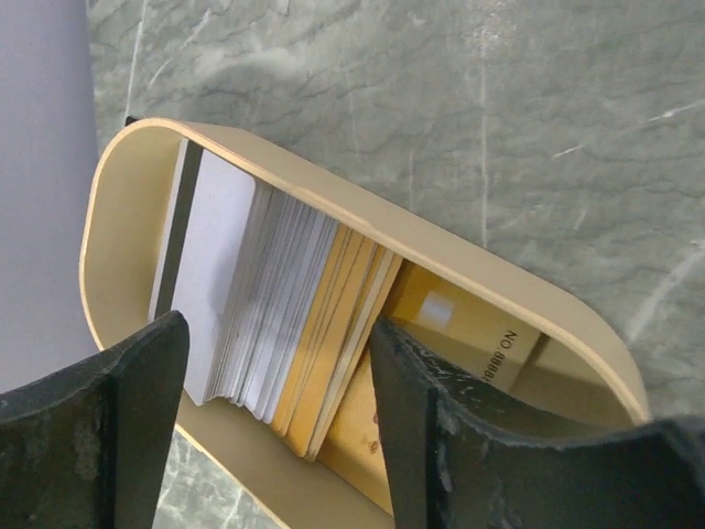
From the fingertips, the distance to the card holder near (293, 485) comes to 5.9 centimetres.
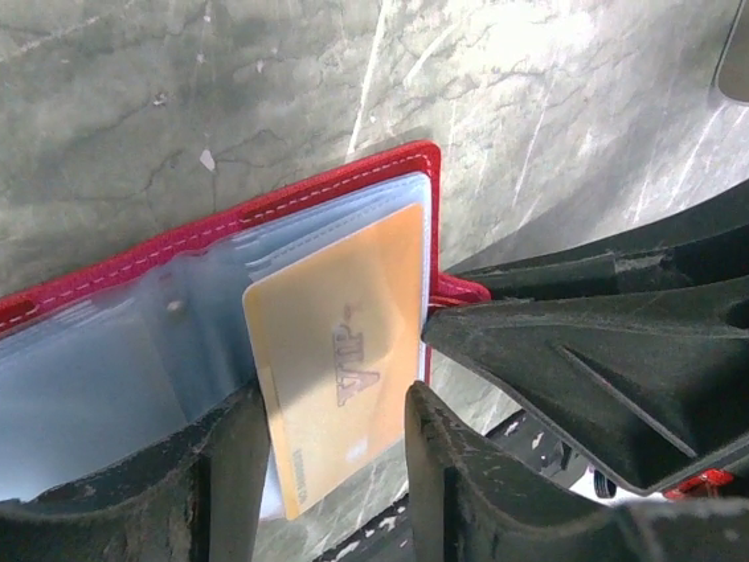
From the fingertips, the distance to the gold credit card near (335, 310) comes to 2.3 centimetres.
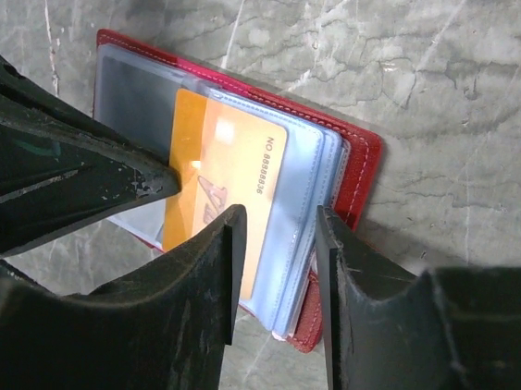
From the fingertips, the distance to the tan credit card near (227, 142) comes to 4.1 centimetres.
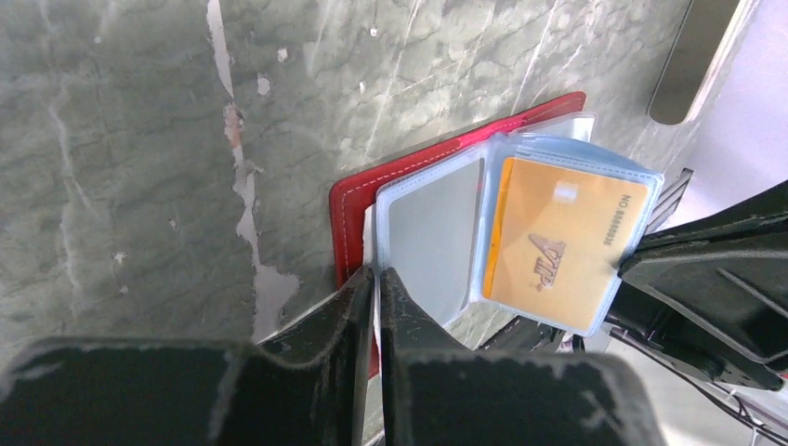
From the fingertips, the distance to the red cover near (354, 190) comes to 3.5 centimetres.
